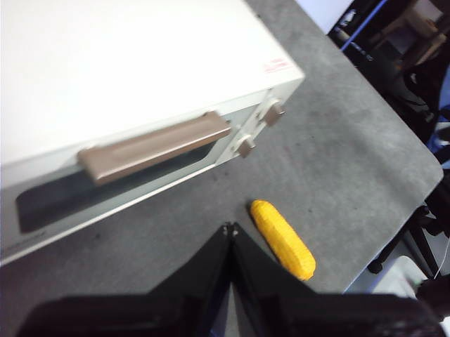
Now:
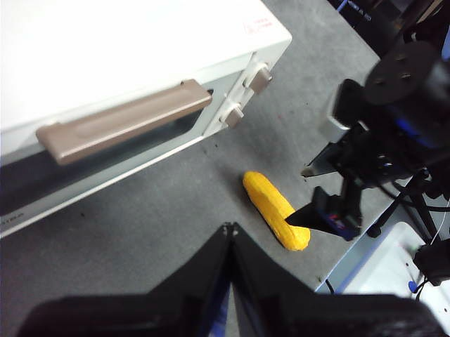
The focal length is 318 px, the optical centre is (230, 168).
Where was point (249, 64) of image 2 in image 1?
[264, 99]
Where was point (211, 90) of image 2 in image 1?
[228, 122]
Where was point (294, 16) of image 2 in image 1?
[300, 56]
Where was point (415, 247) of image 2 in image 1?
[417, 282]
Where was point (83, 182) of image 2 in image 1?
[103, 204]
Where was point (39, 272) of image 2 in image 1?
[53, 290]
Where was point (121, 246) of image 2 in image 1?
[133, 268]
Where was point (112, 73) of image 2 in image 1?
[145, 104]
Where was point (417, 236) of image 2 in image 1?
[419, 271]
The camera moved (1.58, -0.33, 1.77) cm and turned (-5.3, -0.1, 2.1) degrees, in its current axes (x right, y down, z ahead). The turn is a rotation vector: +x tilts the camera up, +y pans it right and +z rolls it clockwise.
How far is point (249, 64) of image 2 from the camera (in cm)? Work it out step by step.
Match in image 1: (264, 99)
Lens distortion: small
Corrected for the turn = (264, 99) rotated by (5.3, 0.1, -2.1) degrees = (262, 66)
Disparity in x = 262 - 249 = 13 px
Pixels from centre = 262 - 230 = 32 px
Depth = (focal length * move right - pixels from centre * move ahead) / disparity = (318 * 1.58 - 32 * 1.77) / 13 = (502.44 - 56.64) / 13 = 445.8 / 13 = 34.3 cm
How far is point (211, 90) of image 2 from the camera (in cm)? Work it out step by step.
Match in image 1: (228, 122)
Lens distortion: small
Corrected for the turn = (228, 122) rotated by (5.3, 0.1, -2.1) degrees = (226, 92)
Disparity in x = 226 - 211 = 15 px
Pixels from centre = 226 - 230 = -4 px
Depth = (focal length * move right - pixels from centre * move ahead) / disparity = (318 * 1.58 - (-4) * 1.77) / 15 = (502.44 - (-7.08)) / 15 = 509.52 / 15 = 34.0 cm
